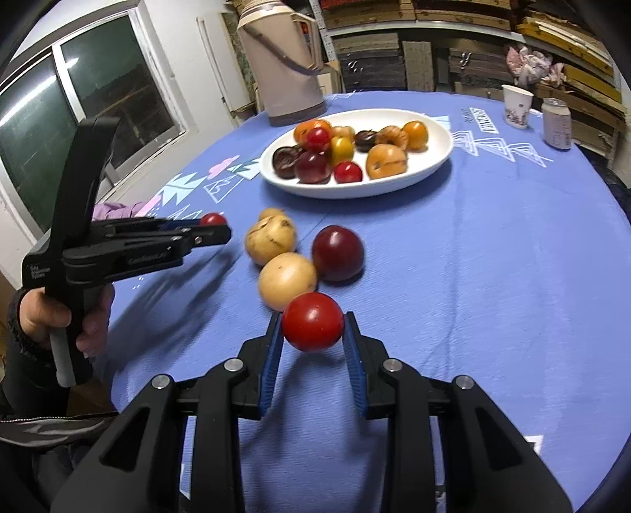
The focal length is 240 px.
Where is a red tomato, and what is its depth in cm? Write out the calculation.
Position in the image: (312, 319)
Edges: (303, 294), (321, 350)
Size in pixels = √((321 - 303)² + (350 - 294)²) = 59 px
True size ≈ 2.8 cm
Distance from the camera = focal length × true size / size in pixels = 240 × 2.8 / 59 = 11.4 cm
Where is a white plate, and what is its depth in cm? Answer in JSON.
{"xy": [327, 191], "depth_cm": 21.9}
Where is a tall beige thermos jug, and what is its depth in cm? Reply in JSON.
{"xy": [283, 54], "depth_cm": 38.4}
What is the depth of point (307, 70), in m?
0.427
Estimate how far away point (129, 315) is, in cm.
22.1
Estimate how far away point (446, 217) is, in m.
0.199
